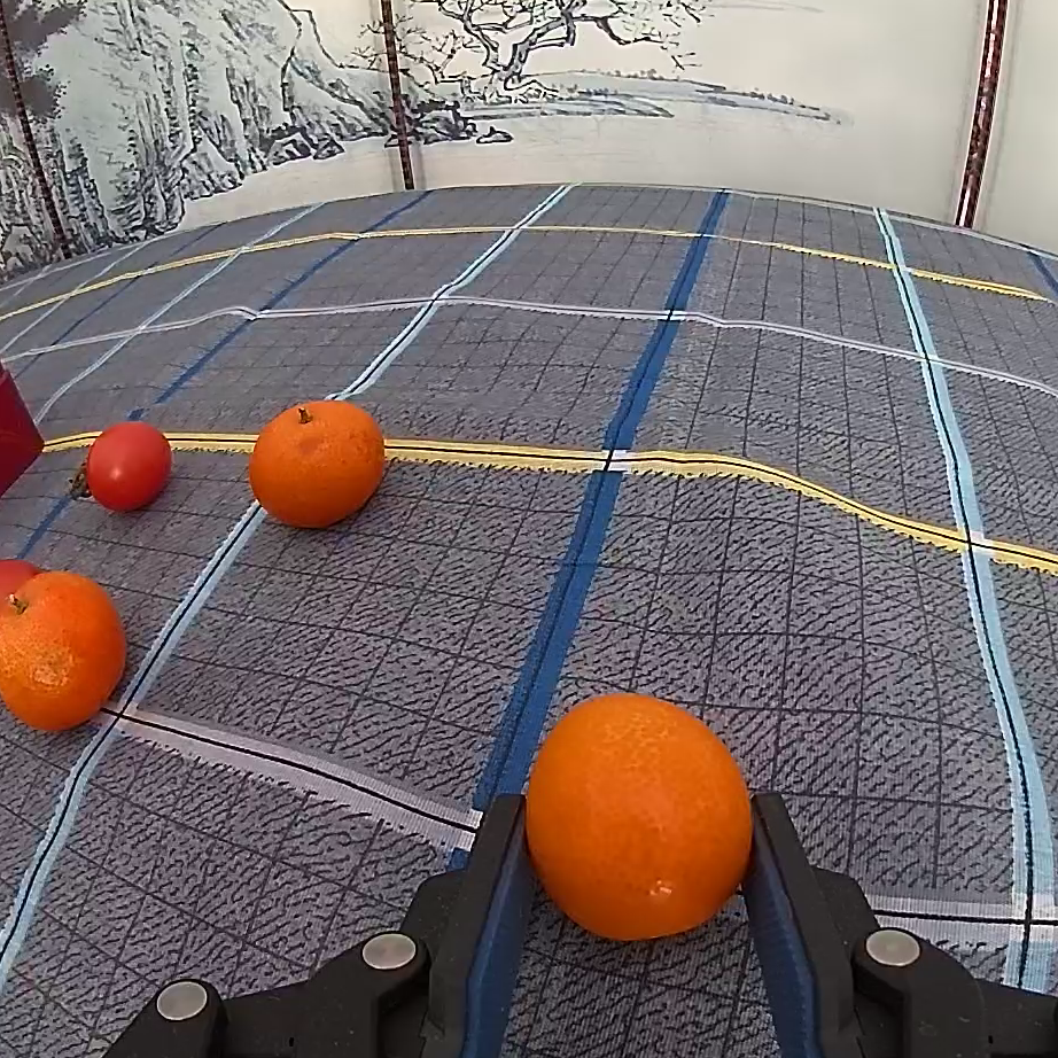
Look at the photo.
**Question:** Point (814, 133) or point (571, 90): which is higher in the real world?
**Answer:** Point (571, 90)

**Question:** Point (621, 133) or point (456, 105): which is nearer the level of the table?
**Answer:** Point (621, 133)

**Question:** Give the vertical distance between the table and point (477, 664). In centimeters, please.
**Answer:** 0.0 cm

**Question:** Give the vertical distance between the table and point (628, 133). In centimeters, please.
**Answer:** 1.7 cm

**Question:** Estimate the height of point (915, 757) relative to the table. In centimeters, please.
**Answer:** 0.0 cm

